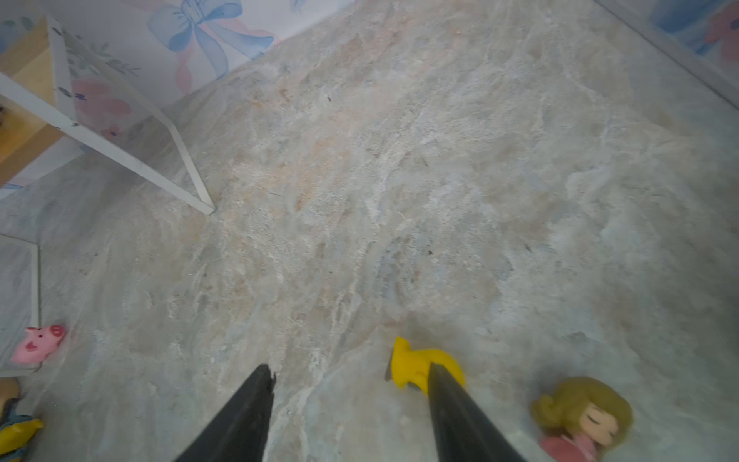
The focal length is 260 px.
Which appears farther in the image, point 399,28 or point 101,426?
point 399,28

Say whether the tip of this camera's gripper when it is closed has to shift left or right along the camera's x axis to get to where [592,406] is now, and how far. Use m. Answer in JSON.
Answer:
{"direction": "right", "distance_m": 0.141}

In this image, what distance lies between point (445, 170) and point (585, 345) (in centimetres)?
17.2

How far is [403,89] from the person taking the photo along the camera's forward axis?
31.7 cm

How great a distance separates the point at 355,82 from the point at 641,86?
0.289 m

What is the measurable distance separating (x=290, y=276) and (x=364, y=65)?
11.00 inches

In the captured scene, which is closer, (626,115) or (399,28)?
(626,115)

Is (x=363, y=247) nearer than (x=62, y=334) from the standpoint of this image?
Yes

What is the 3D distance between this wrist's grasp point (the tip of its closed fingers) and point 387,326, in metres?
0.140

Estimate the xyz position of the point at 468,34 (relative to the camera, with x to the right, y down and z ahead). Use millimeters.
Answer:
(147, -226, 318)

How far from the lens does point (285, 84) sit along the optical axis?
384 millimetres

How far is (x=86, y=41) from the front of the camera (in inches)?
14.92

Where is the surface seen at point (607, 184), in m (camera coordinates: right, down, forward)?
(0.218, -0.036, 0.218)

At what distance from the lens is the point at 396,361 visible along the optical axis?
181 millimetres

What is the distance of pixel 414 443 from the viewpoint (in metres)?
0.194

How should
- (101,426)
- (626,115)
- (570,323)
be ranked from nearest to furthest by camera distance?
(570,323) → (626,115) → (101,426)

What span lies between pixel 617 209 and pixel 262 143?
378 mm

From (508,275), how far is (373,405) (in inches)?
5.90

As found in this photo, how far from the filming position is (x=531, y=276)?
0.210 meters

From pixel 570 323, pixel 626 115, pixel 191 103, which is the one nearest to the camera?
pixel 570 323

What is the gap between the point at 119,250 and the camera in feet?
1.177

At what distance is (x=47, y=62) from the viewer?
22.8 cm

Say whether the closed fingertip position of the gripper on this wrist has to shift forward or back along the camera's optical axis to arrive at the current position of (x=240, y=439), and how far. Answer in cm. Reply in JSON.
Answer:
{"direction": "back", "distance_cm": 2.7}

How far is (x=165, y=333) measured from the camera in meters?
0.289

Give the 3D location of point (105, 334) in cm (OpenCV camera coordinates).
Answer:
(-29.5, 11.9, 31.3)

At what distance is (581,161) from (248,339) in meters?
0.348

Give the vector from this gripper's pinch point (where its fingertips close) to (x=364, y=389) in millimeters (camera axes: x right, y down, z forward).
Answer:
(14, 73, 121)
